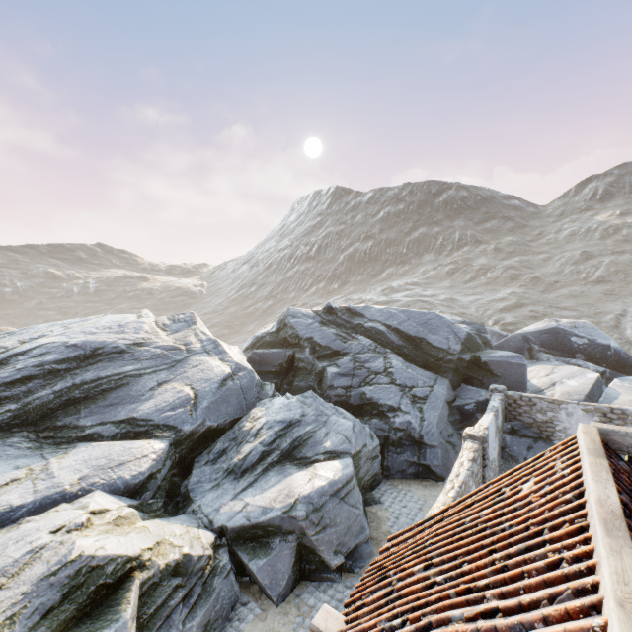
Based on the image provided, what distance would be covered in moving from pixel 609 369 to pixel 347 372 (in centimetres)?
1727

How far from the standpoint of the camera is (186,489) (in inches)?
434

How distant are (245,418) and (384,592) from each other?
9995 mm

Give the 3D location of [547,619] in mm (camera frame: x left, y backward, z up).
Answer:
(-1723, -2352, -2260)

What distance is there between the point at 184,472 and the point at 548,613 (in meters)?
12.2

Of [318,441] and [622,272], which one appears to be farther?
[622,272]

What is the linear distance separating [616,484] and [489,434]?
9182 millimetres

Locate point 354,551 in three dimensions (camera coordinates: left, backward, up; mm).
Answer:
(-1139, -9469, -7057)

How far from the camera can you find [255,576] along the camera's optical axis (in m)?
8.41

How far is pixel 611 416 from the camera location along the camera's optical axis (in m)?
13.3

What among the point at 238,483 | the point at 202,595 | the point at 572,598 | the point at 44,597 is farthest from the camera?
the point at 238,483

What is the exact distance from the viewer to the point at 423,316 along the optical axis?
20.8 meters

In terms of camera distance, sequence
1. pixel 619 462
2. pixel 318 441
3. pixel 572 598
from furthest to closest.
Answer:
pixel 318 441
pixel 619 462
pixel 572 598

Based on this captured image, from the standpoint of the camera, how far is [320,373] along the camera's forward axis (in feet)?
57.5

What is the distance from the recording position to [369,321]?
20.2m

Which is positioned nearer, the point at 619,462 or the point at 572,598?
the point at 572,598

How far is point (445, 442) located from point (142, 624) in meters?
12.3

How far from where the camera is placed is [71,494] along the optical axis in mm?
8305

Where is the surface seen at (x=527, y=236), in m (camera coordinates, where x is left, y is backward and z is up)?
(-51.45, -76.75, 19.31)

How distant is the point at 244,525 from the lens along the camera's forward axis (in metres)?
8.98

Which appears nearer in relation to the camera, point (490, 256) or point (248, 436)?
point (248, 436)

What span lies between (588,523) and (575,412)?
14.4 m

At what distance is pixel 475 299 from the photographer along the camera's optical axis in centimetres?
5078
